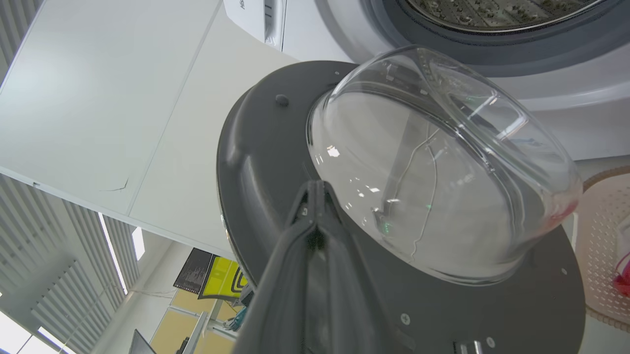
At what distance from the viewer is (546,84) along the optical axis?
1.186 feet

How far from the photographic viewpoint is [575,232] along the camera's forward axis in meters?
0.434

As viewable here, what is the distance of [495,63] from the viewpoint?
0.374 metres

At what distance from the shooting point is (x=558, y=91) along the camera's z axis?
0.363 metres

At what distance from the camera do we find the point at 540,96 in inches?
15.18

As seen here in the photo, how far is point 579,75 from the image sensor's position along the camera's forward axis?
12.83 inches
